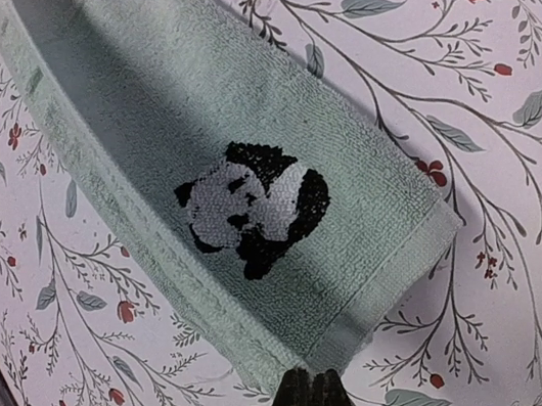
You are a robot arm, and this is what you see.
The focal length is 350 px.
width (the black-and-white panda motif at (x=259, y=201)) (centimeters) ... 5.5
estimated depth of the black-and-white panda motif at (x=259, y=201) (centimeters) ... 14.4
